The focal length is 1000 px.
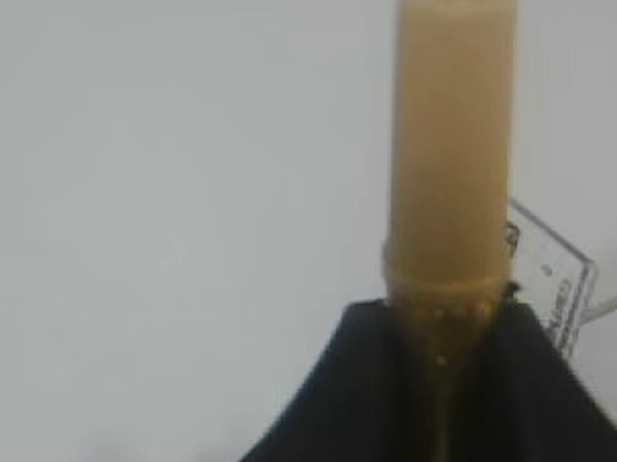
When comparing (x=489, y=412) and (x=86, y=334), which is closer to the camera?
(x=489, y=412)

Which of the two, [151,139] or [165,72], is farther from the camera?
[165,72]

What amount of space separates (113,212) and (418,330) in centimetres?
29.0

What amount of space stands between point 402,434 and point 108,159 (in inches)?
12.23

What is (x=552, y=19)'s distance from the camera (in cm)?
48.4

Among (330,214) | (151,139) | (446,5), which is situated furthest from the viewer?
(151,139)

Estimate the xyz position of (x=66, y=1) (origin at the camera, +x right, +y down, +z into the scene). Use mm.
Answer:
(-120, -115, 506)

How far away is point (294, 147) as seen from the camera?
0.411 metres

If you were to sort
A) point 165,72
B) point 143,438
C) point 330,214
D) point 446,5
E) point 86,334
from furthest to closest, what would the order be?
point 165,72 → point 330,214 → point 86,334 → point 143,438 → point 446,5

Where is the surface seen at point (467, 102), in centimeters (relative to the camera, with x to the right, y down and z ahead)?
(1.5, -1.2, 9.3)

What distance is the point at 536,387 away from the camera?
0.314ft

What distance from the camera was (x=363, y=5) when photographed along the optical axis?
498 millimetres

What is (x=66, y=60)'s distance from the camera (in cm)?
46.6

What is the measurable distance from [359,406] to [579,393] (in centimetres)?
2.1

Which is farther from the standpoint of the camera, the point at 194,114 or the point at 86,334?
the point at 194,114

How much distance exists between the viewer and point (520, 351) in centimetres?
10.3

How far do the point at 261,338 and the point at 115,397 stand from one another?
0.156 ft

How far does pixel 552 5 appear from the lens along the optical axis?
0.496 metres

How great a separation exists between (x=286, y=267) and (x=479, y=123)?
0.266m

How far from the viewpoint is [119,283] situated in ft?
1.171

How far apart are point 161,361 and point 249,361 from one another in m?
0.027

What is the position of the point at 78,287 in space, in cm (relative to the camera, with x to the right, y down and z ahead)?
(-7.7, 1.8, 35.6)

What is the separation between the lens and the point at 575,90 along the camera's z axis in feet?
1.432
